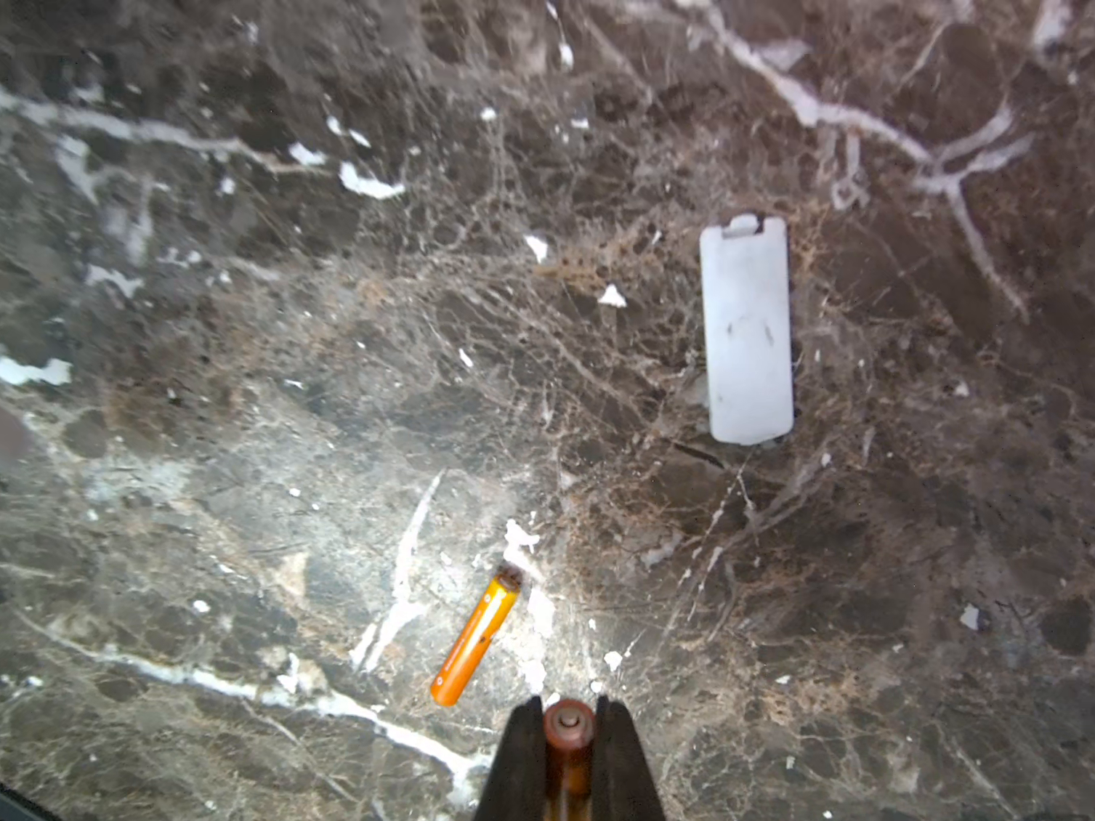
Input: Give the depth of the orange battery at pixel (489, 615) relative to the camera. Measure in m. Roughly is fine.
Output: Roughly 0.16 metres
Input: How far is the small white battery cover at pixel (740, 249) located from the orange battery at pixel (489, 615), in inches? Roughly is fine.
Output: Roughly 5 inches
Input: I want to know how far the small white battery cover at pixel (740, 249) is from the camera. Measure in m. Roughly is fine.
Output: Roughly 0.14 metres
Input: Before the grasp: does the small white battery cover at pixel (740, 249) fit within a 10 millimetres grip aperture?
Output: No
